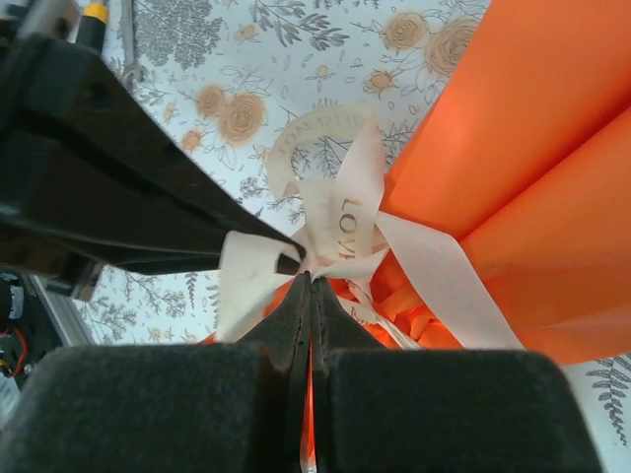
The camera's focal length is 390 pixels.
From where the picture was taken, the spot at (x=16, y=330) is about 408 mm away.
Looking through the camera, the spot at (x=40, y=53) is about 99 mm away.
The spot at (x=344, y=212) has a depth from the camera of 180 mm.
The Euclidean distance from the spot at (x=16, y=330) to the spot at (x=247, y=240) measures 399 mm.
